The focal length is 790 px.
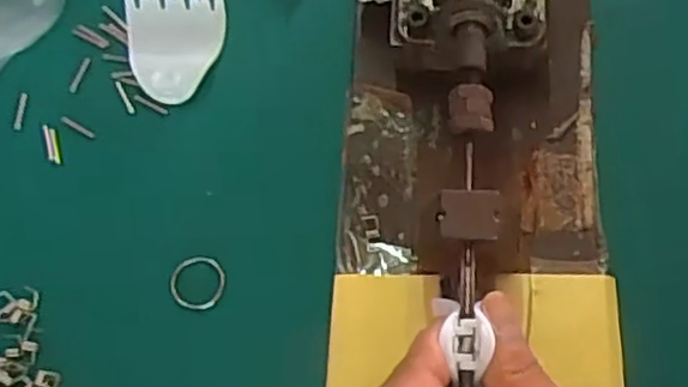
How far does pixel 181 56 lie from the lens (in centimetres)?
34.8

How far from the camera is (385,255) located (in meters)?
0.303

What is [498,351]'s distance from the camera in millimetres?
240

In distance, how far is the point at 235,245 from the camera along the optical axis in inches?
12.84

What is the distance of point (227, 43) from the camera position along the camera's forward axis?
0.348m

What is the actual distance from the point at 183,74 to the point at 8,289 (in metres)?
0.107

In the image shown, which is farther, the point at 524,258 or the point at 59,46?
the point at 59,46

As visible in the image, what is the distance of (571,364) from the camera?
28.0 cm

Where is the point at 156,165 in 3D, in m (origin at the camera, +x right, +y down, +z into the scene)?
(-0.073, -0.010, 0.341)

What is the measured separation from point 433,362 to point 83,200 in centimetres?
17.1

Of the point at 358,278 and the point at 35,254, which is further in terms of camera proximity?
the point at 35,254

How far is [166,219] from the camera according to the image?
1.092ft

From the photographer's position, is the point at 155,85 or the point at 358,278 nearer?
the point at 358,278

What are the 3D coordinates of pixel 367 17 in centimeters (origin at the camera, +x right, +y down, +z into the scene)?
(1.1, -7.1, 33.3)

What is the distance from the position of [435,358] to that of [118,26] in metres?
0.210

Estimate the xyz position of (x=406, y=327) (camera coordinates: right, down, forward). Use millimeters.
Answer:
(24, 50, 294)

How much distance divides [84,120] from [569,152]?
199 mm

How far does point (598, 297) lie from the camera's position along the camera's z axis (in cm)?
28.7

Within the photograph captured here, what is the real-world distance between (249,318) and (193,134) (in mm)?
79

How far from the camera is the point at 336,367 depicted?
0.295m

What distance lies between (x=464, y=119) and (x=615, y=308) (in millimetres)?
94
